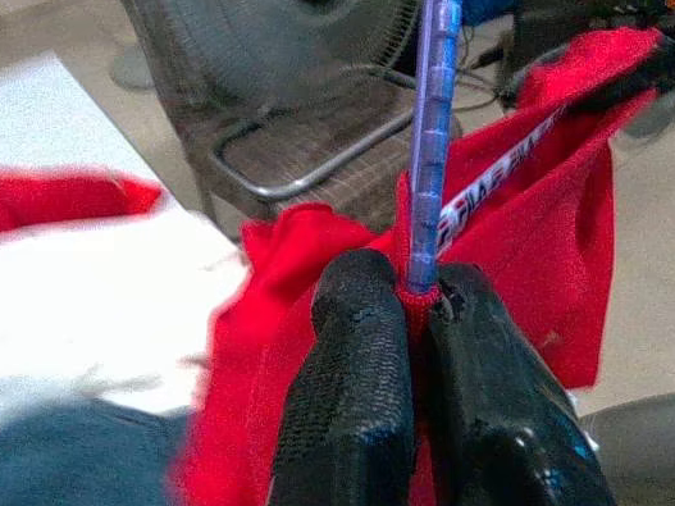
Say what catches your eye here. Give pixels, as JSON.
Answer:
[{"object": "blue hanger", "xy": [438, 99]}]

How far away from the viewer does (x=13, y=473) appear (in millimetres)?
251

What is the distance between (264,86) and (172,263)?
1.846 feet

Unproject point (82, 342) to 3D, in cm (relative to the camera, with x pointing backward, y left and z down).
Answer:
(-30.0, 14.4, 5.1)

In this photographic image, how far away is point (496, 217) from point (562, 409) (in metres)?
0.082

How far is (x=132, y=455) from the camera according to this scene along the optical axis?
26.1cm

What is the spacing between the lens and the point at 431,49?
81mm

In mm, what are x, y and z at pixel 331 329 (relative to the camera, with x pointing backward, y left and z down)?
(-71, 1, 11)

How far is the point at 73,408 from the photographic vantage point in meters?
0.280

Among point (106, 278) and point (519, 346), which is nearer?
point (519, 346)

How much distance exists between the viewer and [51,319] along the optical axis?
0.309m

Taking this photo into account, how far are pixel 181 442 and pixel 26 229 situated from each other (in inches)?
8.63

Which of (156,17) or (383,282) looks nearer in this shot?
(383,282)

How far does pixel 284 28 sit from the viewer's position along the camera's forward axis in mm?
780

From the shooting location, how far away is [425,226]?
3.31 inches

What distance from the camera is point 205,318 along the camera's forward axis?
0.332m

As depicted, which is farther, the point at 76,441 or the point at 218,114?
the point at 218,114
